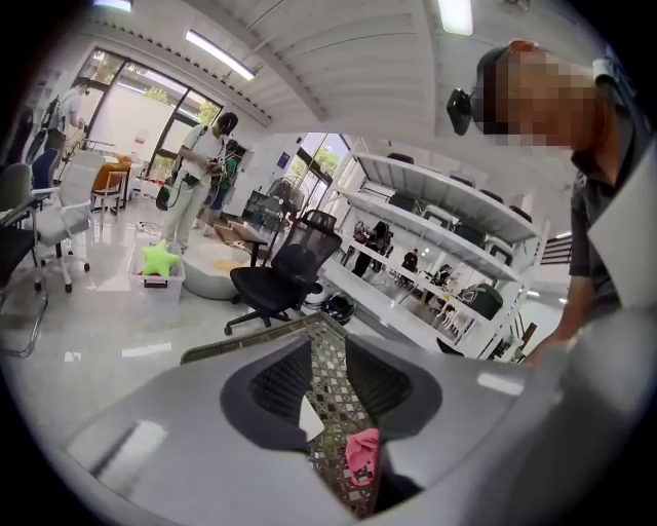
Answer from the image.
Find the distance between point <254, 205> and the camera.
About 3.74 m.
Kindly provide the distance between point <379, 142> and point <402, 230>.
About 5.56 m.
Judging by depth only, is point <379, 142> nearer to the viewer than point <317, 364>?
No.
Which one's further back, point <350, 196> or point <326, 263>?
Point <326, 263>.
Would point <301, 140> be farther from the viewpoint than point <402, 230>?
Yes.
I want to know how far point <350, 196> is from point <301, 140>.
About 4.05 m.
